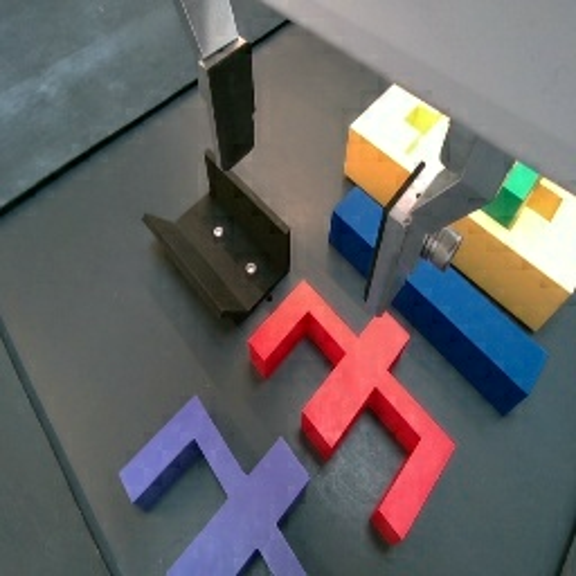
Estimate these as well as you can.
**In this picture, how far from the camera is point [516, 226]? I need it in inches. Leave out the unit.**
12.3

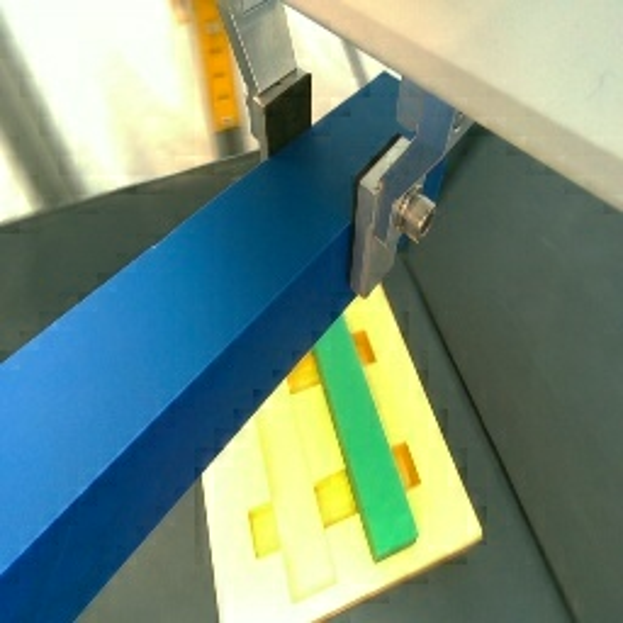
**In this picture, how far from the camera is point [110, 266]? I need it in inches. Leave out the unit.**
16.8

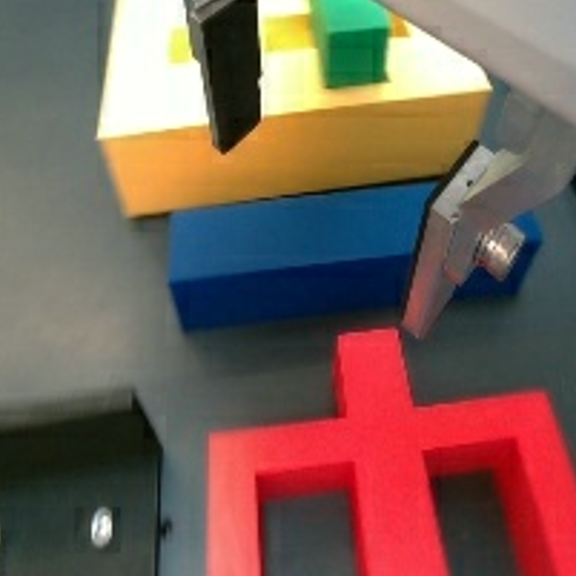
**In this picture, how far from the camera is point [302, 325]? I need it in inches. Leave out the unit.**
10.2

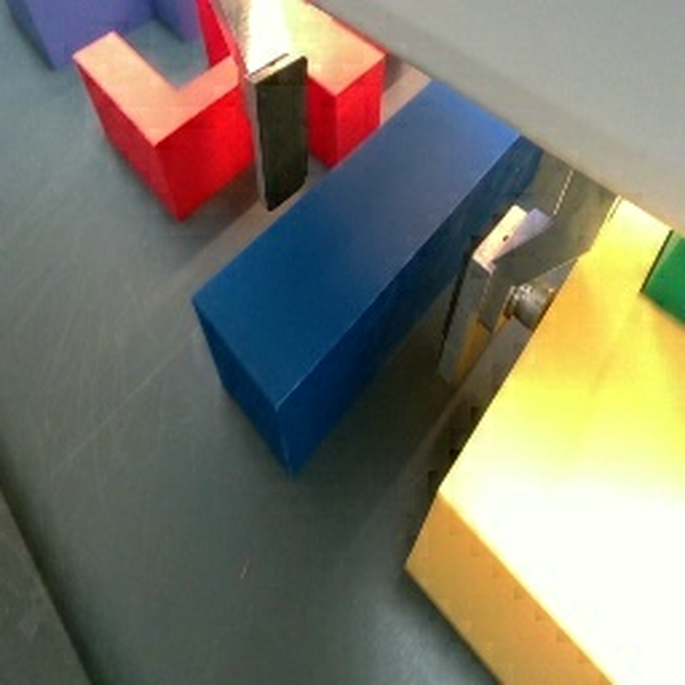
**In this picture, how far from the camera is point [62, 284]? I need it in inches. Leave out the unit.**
6.5

